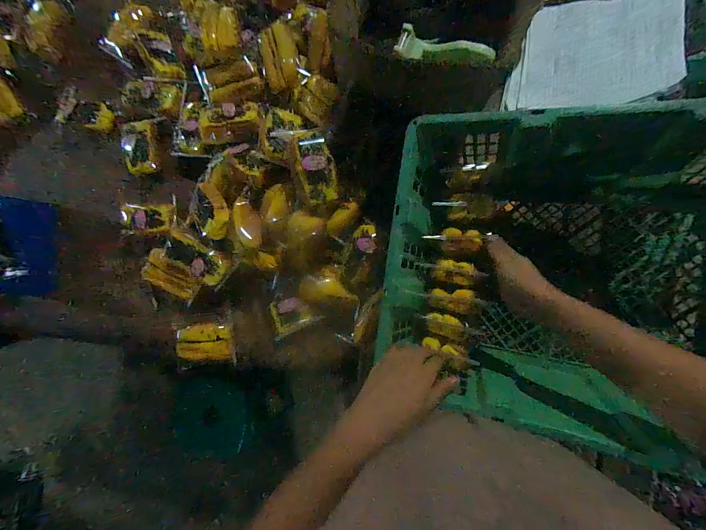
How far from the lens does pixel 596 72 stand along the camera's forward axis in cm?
54.0

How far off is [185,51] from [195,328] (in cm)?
56.7

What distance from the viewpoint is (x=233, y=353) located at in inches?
24.06

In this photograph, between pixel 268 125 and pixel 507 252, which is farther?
pixel 268 125

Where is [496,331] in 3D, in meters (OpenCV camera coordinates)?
(0.209, 0.097, 0.459)

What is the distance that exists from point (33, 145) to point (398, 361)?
999mm

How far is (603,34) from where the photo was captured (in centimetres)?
54.1

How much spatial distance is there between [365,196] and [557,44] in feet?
1.460

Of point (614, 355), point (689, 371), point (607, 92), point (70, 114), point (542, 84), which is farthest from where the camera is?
point (70, 114)

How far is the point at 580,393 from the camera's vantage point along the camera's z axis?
37.7 cm

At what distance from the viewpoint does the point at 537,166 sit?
21.69 inches

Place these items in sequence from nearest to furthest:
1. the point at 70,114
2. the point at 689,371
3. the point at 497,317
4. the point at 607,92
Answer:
the point at 689,371
the point at 497,317
the point at 607,92
the point at 70,114

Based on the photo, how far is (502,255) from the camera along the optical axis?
0.439 metres

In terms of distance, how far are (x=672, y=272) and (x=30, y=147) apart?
133.0 centimetres

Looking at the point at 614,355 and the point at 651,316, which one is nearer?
the point at 614,355

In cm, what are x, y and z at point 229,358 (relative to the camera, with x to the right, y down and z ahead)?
(-23.7, 18.0, 60.6)

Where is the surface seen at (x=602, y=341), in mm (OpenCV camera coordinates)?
(285, 87, 361)

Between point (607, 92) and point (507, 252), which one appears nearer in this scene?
point (507, 252)

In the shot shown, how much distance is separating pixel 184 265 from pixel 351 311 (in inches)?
12.57

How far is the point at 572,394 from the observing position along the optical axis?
385mm

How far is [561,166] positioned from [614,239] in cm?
14.5

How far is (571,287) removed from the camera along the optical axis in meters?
0.554

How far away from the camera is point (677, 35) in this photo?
0.480m
